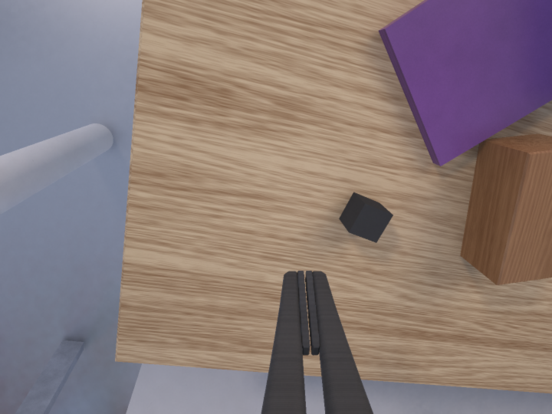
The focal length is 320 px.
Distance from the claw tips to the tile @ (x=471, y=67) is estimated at 17.5 cm.
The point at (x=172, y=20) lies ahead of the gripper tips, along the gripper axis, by 12.3 cm.
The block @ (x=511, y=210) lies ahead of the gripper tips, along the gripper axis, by 7.8 cm.
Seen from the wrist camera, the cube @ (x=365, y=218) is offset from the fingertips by 4.9 cm right.
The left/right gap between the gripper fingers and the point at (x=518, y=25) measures 13.5 cm right.
